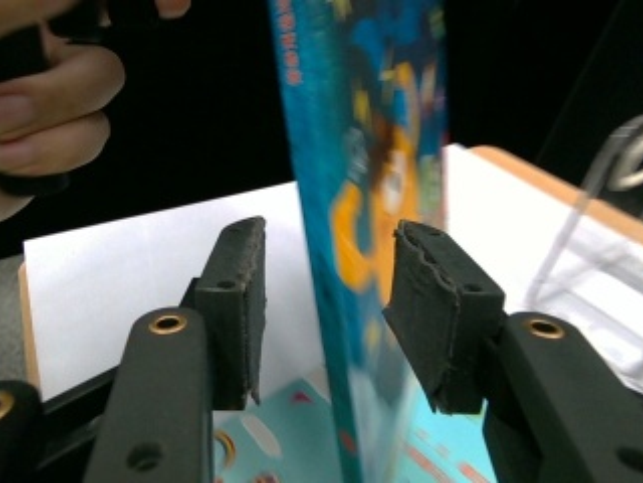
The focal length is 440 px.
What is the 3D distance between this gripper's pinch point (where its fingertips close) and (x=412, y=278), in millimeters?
25

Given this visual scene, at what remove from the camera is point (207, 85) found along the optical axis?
2.977ft

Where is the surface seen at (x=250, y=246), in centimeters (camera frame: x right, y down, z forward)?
(-1.5, 0.1, 9.1)

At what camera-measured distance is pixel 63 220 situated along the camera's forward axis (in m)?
0.984

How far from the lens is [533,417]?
0.062m

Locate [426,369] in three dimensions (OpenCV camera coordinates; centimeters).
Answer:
(2.1, 2.6, 9.0)

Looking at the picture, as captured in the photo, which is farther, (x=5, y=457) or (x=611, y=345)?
(x=611, y=345)

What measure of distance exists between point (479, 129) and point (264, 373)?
1.282m

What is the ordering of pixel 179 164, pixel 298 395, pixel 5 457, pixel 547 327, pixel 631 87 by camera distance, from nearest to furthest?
pixel 5 457
pixel 547 327
pixel 298 395
pixel 179 164
pixel 631 87

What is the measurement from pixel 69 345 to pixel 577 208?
341 millimetres

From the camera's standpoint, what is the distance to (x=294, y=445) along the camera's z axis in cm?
21.9

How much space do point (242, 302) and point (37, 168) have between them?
107 millimetres

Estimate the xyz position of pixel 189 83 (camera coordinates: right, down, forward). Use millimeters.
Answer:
(-274, -329, 891)

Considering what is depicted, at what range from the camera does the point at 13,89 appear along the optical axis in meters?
0.126

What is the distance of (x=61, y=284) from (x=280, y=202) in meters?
0.206

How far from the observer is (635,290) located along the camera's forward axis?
1.204ft

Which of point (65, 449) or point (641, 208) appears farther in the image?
point (641, 208)

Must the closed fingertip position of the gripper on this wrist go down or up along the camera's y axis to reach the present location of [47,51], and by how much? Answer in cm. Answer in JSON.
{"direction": "up", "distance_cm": 6.9}

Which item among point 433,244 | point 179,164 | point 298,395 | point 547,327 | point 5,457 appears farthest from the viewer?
point 179,164

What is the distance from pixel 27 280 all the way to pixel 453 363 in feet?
1.118

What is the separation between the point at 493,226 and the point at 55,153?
386 mm

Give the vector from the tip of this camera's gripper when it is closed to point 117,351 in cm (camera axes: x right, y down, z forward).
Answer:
(-13.3, 6.4, 16.0)

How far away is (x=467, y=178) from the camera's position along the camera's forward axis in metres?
0.507

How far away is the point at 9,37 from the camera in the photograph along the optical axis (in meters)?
0.125

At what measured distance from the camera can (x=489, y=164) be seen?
54.3cm

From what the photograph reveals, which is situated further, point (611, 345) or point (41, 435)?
point (611, 345)

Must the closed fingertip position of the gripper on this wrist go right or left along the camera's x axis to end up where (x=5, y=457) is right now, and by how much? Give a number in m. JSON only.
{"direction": "left", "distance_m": 0.038}
